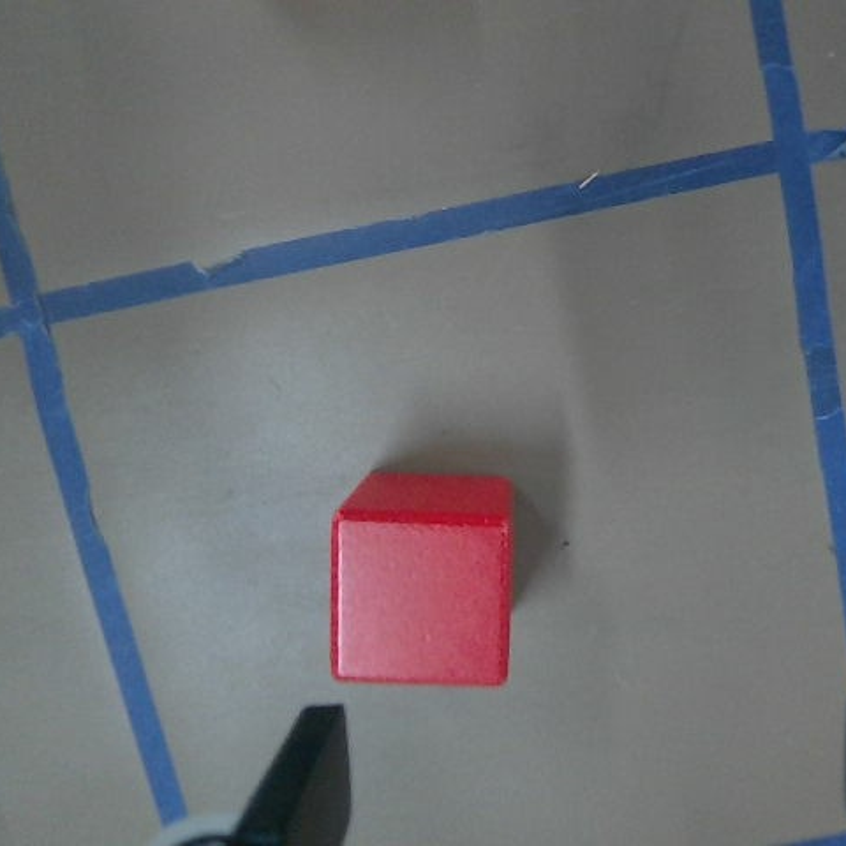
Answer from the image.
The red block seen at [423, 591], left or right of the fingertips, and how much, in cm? Around 4.2cm to the left.
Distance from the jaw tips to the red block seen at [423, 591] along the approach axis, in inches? That'd be 2.7in.
